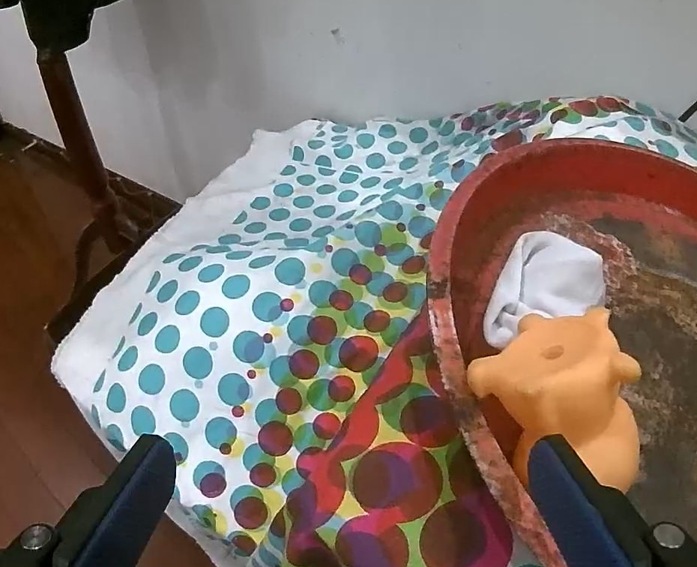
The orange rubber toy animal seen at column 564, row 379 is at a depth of 12 centimeters.
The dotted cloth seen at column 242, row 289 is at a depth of 36 centimeters.
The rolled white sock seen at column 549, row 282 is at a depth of 18 centimeters.
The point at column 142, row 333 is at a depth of 36 centimeters.
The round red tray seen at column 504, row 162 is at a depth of 25 centimeters.
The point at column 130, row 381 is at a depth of 34 centimeters.
